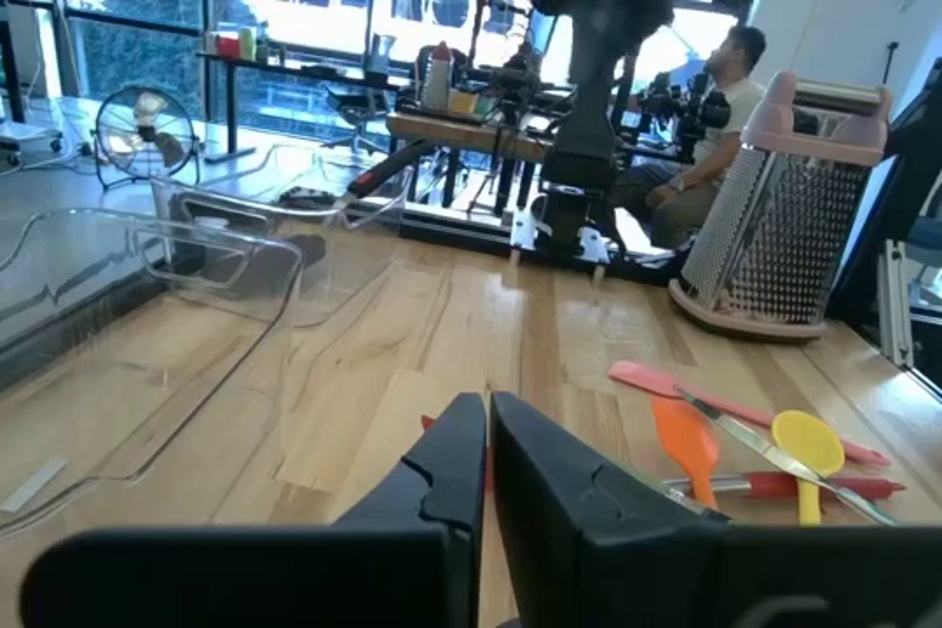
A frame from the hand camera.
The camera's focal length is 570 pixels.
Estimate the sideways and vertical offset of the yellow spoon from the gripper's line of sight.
right by 23.9 cm, down by 14.8 cm

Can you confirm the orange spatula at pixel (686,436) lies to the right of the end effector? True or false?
true

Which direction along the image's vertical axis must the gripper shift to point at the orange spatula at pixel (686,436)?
down

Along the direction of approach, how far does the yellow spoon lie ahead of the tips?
about 23.4 cm

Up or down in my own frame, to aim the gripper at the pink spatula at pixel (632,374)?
down

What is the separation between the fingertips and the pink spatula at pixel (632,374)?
about 41.5 cm

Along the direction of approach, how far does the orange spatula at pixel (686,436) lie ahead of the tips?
about 21.8 cm

